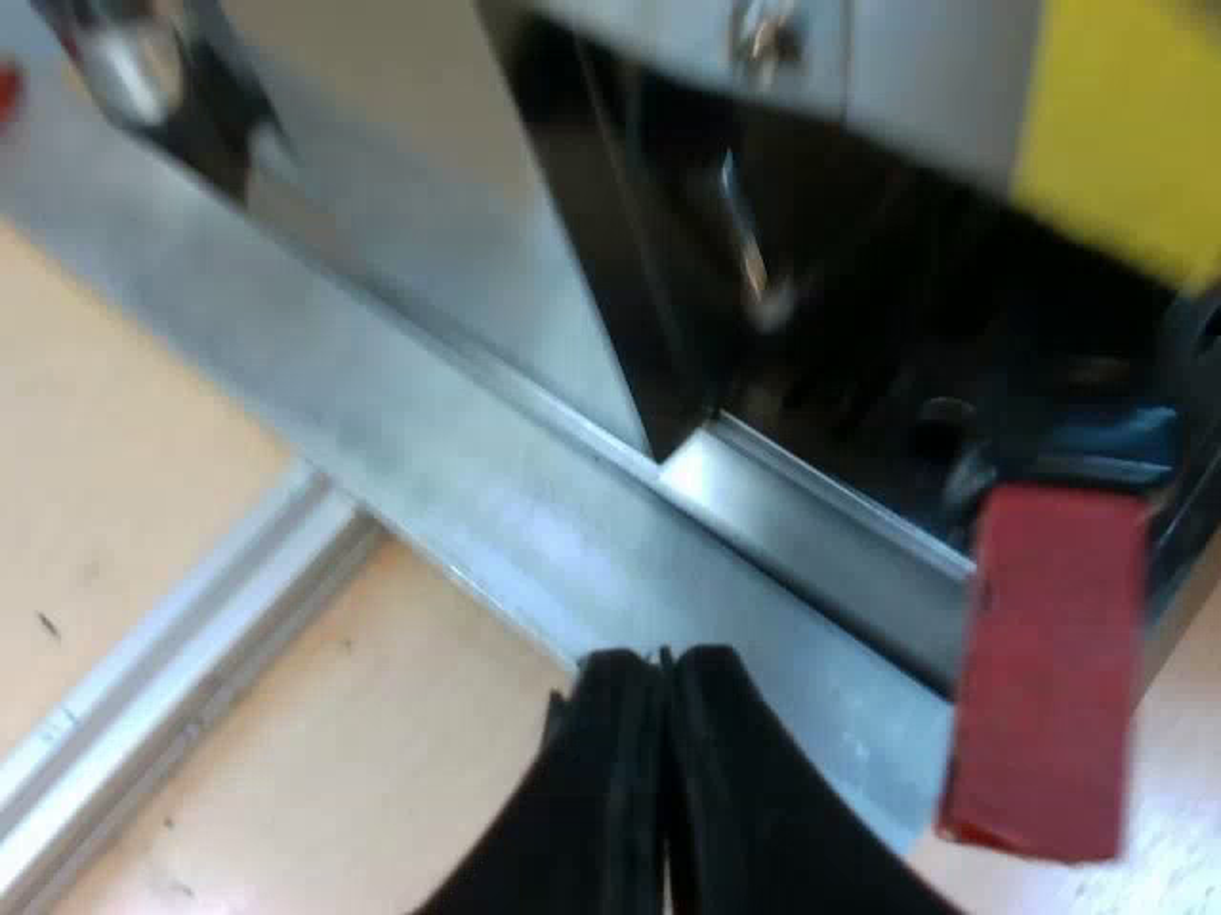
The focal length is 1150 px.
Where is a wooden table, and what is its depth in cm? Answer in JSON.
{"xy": [134, 439], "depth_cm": 40.6}
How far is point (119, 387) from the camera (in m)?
0.416
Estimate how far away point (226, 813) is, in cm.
34.7
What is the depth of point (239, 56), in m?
0.302
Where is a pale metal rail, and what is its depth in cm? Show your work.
Position in the image: (172, 658)
Opposite edges: (114, 648), (204, 731)
Size in the image = √((204 − 114)² + (731 − 648)²) = 122 px
Physical size ≈ 3.6 cm
Depth = focal length × physical size / size in the image = 1150 × 3.6 / 122 = 33.9 cm
